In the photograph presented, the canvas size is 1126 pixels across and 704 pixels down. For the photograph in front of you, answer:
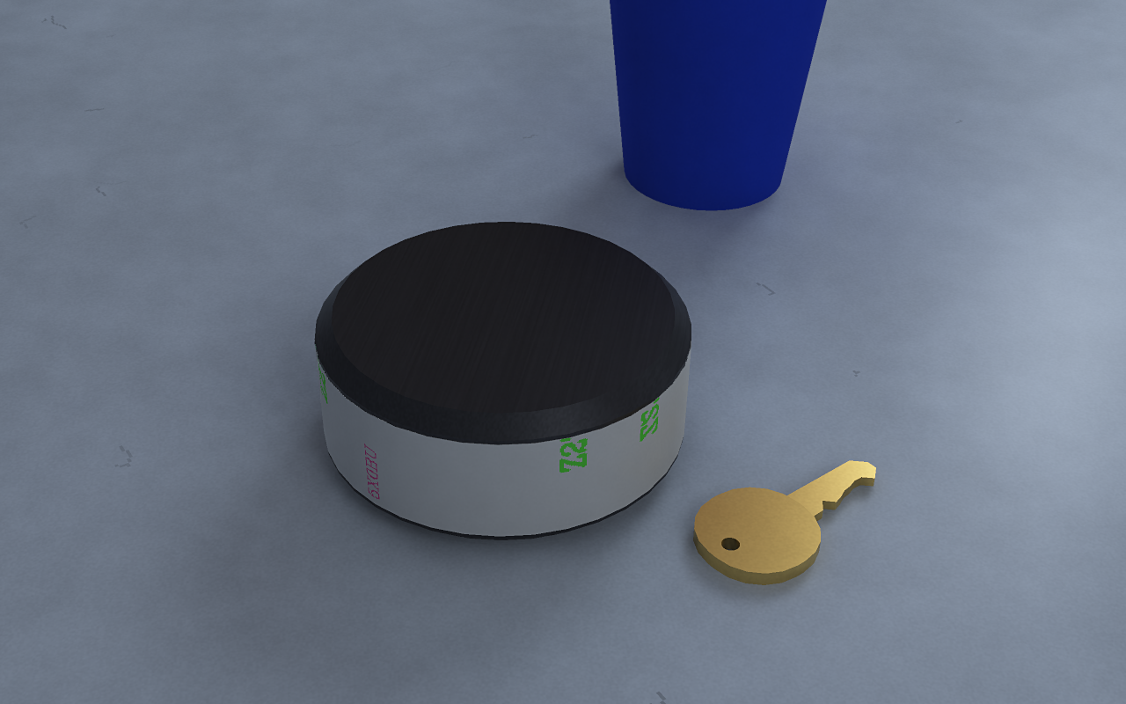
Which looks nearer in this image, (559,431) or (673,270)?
(559,431)

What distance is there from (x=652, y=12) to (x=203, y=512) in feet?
0.599

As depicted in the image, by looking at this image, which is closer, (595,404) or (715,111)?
(595,404)

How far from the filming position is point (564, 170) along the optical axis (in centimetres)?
44.7

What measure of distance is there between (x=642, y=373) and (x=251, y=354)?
0.380ft

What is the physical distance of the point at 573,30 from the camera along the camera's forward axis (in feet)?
1.765

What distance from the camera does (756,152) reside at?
0.417 meters

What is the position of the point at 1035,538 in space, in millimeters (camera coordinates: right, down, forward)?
(104, 41, 312)

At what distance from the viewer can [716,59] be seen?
393 mm

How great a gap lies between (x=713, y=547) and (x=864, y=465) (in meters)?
0.047

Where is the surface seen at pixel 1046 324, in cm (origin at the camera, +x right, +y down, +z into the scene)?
(12.9, -0.7, 38.1)

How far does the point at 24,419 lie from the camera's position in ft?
1.118

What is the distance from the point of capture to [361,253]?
405 millimetres

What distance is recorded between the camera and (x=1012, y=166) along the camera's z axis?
0.454m

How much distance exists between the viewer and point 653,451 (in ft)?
1.016

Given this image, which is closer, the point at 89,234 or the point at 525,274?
the point at 525,274

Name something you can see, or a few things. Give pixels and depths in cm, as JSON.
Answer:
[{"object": "can", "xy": [503, 379], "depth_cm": 29.8}]

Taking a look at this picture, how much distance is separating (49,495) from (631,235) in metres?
0.179
